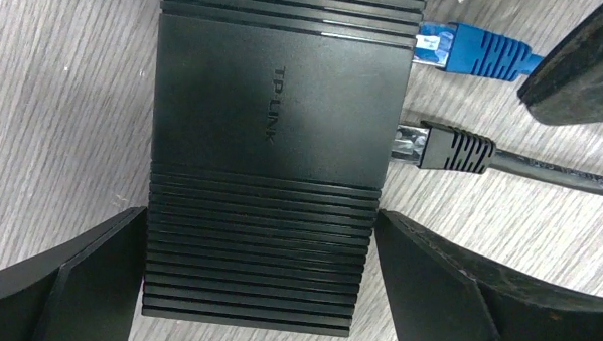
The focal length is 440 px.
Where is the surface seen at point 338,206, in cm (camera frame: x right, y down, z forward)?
(1.0, 1.0, 12.3)

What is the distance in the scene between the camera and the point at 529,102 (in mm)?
105

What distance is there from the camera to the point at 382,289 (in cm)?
16.6

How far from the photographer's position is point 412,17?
10.9 centimetres

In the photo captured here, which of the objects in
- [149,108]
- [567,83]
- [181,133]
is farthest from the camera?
[149,108]

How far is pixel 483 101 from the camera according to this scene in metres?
0.145

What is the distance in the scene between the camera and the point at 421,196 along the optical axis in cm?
15.5

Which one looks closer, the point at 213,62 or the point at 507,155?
the point at 213,62

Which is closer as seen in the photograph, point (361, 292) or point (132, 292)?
point (132, 292)

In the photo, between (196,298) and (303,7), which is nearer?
(303,7)

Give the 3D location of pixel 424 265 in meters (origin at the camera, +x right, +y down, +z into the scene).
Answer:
(0.030, 0.023, 0.110)

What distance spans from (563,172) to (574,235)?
38 millimetres

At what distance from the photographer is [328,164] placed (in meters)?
0.118

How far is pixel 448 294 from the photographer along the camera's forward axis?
9.6cm

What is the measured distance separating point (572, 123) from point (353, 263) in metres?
0.065

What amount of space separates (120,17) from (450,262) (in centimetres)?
11.3

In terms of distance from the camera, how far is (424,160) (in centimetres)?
13.1

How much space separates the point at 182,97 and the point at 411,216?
0.298 feet

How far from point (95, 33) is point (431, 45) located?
98 millimetres

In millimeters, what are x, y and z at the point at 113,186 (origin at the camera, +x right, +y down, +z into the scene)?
(-64, 6, 143)

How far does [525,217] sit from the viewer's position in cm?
16.1

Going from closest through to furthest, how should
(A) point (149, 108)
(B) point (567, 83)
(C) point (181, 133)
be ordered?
1. (B) point (567, 83)
2. (C) point (181, 133)
3. (A) point (149, 108)

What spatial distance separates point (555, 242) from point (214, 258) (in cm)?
12.5
